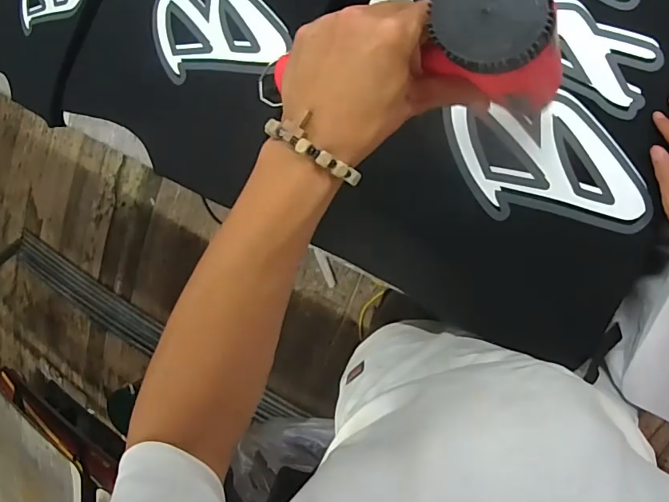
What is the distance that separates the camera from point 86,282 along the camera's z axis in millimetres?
1756

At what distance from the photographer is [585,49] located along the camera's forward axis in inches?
17.83

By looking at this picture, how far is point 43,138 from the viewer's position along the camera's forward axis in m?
1.765

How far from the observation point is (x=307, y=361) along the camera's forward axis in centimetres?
142.9

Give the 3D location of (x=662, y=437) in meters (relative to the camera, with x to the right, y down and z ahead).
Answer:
(0.950, 0.545, 1.134)

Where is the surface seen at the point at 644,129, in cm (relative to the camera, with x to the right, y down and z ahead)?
(32.0, -14.1, 43.9)

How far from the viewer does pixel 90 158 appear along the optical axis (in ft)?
5.557

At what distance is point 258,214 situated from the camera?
0.975ft

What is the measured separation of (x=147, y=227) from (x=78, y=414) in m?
0.945

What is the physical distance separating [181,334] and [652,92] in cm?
50.6

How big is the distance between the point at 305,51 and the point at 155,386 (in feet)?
0.761

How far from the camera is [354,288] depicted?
1.422 metres

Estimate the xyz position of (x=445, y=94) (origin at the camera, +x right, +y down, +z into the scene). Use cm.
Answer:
(7.0, -10.6, 31.3)

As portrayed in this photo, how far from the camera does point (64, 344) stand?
6.071 ft

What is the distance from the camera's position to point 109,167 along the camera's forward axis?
1.663 m
